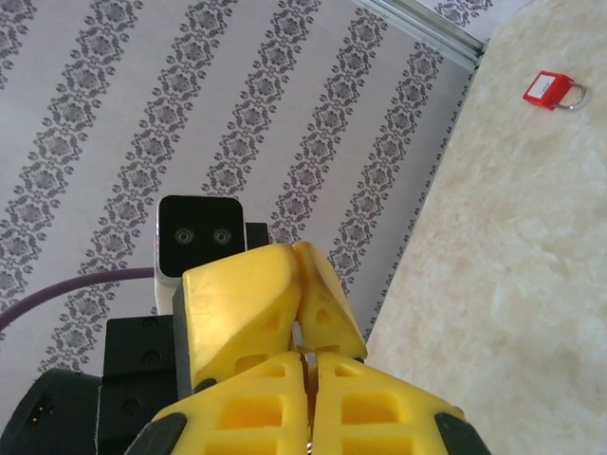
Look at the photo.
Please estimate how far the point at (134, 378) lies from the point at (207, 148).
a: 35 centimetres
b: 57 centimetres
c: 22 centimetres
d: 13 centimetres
b
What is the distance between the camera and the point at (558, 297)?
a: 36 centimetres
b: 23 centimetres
a
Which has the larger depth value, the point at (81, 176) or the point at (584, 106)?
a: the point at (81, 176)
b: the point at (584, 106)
a
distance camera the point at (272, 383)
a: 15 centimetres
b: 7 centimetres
b
